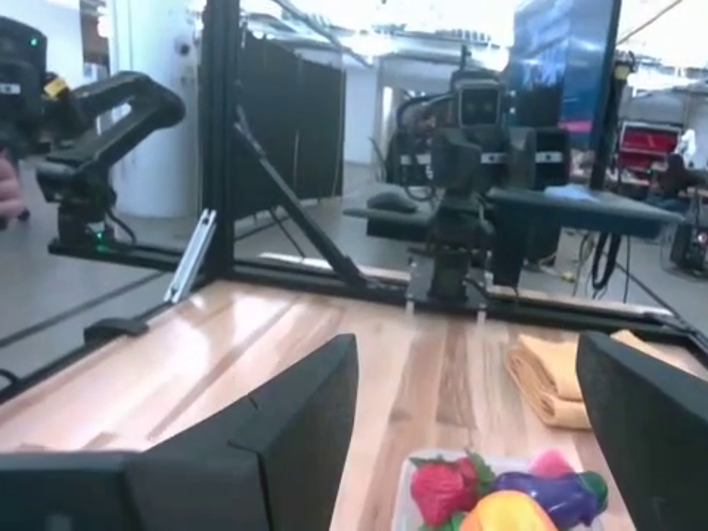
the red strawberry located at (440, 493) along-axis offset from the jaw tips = 0.117 m
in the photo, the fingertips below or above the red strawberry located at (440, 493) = above
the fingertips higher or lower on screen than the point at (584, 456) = higher
